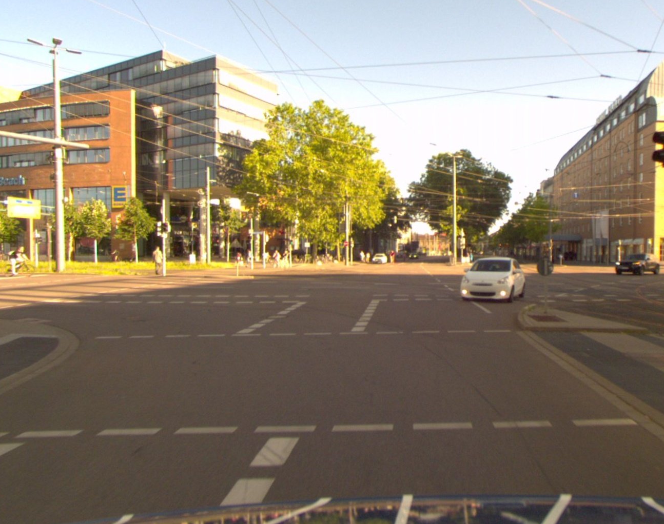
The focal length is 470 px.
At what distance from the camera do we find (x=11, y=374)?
781 cm

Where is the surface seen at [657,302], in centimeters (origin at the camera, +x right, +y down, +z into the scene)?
(1089, 135, 1401)

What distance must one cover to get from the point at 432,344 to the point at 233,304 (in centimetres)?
926

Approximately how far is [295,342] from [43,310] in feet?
33.8

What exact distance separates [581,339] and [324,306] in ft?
26.8

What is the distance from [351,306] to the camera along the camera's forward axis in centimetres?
1440

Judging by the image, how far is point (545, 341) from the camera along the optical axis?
7814 millimetres

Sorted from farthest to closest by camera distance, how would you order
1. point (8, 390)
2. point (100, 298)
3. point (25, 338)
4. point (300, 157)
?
1. point (300, 157)
2. point (100, 298)
3. point (25, 338)
4. point (8, 390)

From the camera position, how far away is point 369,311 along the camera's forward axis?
1313 centimetres

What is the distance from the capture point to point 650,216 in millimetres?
57091

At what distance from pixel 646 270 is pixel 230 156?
5124cm

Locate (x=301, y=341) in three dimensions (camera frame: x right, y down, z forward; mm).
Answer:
(-490, 1519, 9170)

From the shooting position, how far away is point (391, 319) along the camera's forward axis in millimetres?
11558

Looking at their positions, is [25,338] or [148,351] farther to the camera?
[25,338]

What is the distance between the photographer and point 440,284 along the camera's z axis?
22.4m

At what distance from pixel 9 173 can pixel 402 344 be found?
85465mm

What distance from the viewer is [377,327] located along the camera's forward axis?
10.5 meters

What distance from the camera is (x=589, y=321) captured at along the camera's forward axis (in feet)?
31.0

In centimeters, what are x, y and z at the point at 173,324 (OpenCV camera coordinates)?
(-376, 155, 1243)

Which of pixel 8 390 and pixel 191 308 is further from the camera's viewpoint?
pixel 191 308

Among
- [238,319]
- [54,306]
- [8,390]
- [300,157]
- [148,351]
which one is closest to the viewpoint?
[8,390]

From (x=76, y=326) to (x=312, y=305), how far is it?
6079mm

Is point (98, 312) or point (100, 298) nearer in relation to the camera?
point (98, 312)
